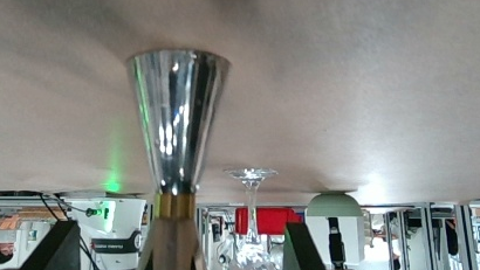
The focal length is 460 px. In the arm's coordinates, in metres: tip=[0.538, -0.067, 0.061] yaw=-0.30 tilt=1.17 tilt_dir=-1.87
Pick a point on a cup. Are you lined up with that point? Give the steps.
Cup: pixel (176, 120)
Where the gripper would land if lowered straight down: (180, 74)
Gap right in the image ≈ -0.001 m
Gap up in the image ≈ 0.016 m, after correcting for the viewing angle (in raw pixels, the point is below the landing spot)
Image right, in the arm's axes = (cos(yaw), sin(yaw)) = (cos(-0.30), sin(-0.30)) = (0.955, -0.296)
Image up, in the arm's axes = (-sin(yaw), cos(yaw)) = (0.296, 0.955)
Move = gap right × image right + gap up × image up = -0.001 × (0.955, -0.296) + 0.016 × (0.296, 0.955) = (0.004, 0.016) m
Goal = tip + move = (0.538, -0.067) + (0.004, 0.016) = (0.542, -0.051) m
Distance to move = √(0.004² + 0.016²) = 0.016 m
Lined up (within 0.02 m)? 0.016 < 0.02, so yes
